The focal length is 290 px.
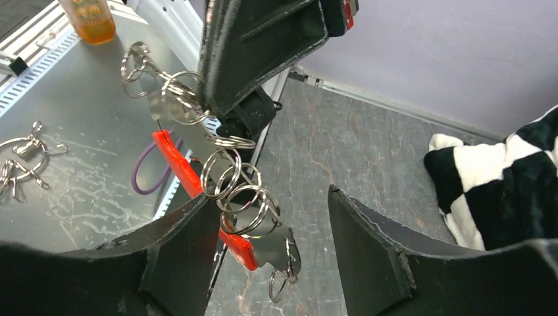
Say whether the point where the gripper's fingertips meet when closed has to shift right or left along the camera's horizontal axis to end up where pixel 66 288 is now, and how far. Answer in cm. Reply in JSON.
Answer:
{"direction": "left", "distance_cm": 3.1}

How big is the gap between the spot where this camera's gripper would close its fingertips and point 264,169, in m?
0.398

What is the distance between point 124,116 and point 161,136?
42.3 cm

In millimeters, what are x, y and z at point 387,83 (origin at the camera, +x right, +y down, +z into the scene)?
(282, -192, 724)

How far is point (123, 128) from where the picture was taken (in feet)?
1.768

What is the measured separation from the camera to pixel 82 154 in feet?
1.639

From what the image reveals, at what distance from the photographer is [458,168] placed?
51.3 cm

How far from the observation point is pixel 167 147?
19.6 centimetres

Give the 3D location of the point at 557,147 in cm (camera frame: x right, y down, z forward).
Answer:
(42.4, -1.7, 42.9)

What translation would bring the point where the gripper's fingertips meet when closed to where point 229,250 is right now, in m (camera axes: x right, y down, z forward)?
(-0.077, 0.132, 0.313)

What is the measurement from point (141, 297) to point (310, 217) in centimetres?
46.7

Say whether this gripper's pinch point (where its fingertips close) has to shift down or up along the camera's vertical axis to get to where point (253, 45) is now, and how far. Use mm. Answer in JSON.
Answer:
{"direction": "up", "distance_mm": 72}

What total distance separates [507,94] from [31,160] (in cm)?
98.0

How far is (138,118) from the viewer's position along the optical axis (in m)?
0.555

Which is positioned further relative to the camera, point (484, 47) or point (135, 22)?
point (135, 22)

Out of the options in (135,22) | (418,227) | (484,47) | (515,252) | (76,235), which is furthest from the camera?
(135,22)

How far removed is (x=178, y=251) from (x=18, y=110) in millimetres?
640

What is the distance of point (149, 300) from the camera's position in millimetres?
64

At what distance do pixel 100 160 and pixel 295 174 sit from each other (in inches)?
13.93

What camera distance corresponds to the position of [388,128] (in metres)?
0.650

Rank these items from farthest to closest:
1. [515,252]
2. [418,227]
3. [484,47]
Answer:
1. [484,47]
2. [418,227]
3. [515,252]

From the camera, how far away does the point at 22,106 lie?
0.527m

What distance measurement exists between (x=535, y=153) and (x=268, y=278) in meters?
0.462

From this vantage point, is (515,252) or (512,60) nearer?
(515,252)

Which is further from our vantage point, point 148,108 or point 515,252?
point 148,108

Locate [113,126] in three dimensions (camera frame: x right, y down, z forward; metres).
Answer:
(-0.312, -0.061, 0.537)

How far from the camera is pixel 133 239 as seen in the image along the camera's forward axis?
8.1 centimetres
